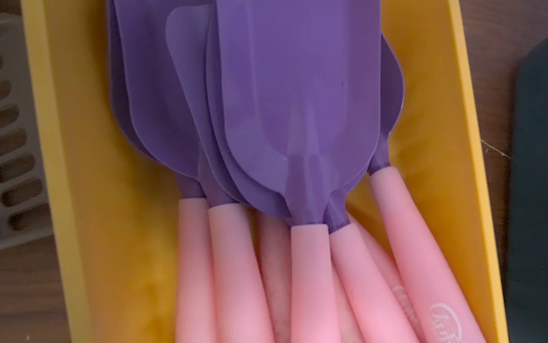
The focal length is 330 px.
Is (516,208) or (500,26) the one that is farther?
(500,26)

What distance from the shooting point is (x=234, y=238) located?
15.7 cm

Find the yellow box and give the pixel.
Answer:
(465, 167)

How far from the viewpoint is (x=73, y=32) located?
0.138 metres

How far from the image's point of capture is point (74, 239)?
118mm

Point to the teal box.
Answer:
(545, 238)

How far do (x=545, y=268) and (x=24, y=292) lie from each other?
0.276 m

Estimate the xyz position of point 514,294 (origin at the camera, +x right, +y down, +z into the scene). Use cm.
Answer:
(16.2, 7.7, 18.9)

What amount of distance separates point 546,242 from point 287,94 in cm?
17.4

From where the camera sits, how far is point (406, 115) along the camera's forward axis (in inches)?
7.16

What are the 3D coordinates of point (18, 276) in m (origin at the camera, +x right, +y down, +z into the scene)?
(-0.116, 0.046, 0.178)

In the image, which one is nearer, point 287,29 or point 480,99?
point 287,29

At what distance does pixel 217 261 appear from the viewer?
0.157 meters

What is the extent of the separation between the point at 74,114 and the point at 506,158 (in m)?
0.256

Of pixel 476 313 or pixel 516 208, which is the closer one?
pixel 476 313

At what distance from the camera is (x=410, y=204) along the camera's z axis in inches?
6.13

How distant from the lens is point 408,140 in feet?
0.595

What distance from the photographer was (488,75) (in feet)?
0.725

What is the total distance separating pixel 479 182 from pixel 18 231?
0.702 feet
